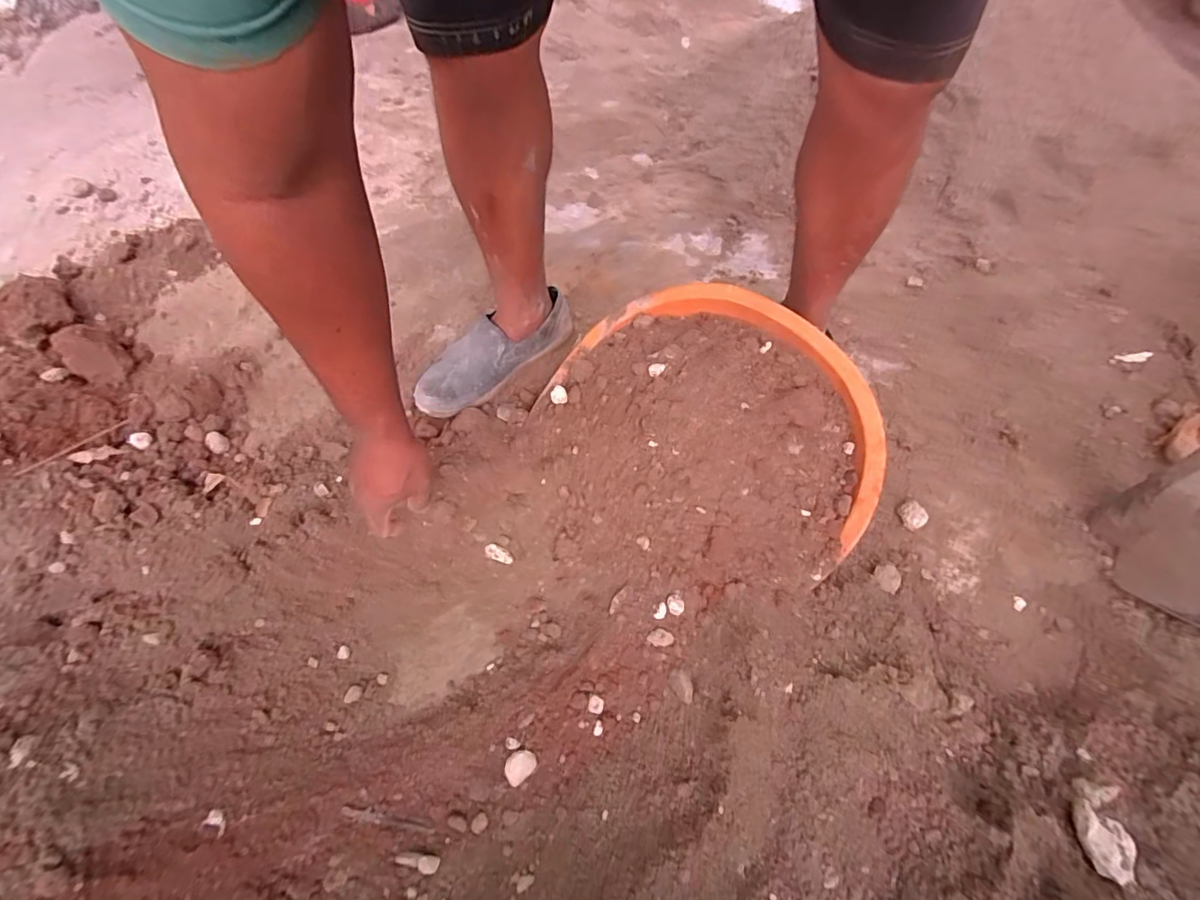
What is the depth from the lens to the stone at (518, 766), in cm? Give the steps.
Edge pixels: (506, 780), (534, 753)
Physical size across the view ≈ 4.0 cm
Apparent size = √((534 − 506)² + (780 − 753)²) = 39 px
Focal length ≈ 510 px
Depth = focal length × physical size ÷ apparent size = 510 × 4.0 ÷ 39 = 52.3 cm
